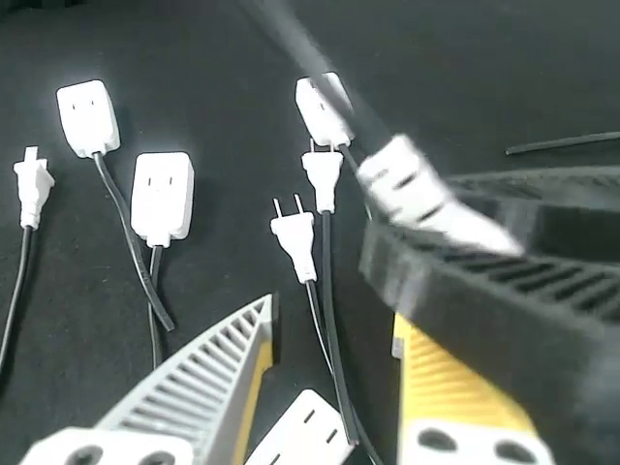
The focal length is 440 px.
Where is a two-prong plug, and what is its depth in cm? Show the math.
Pixel: (294, 232)
Opposite edges: (278, 239), (313, 238)
Size in the image = sqrt((313 - 278)^2 + (239 - 238)^2) = 35 px
Actual size ≈ 2.0 cm
Depth = focal length * actual size / size in the image = 440 * 2.0 / 35 = 25.1 cm
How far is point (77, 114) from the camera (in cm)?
28.1
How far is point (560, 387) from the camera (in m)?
0.068
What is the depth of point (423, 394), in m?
0.090
